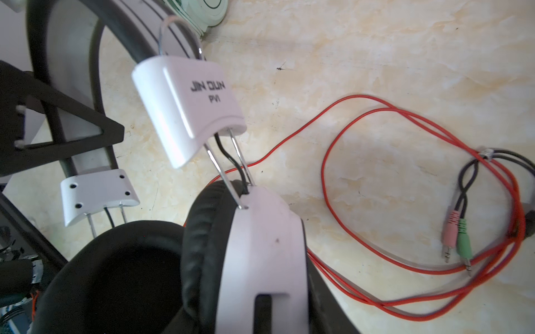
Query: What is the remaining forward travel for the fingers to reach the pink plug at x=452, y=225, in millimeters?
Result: Moving straight along its axis, the tool tip reaches the level of the pink plug at x=452, y=225 after 75mm.
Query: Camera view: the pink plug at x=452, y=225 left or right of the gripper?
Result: With respect to the fingers, the pink plug at x=452, y=225 is located on the right.
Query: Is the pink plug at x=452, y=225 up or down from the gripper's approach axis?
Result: In the gripper's own frame, the vertical direction toward the pink plug at x=452, y=225 is down.
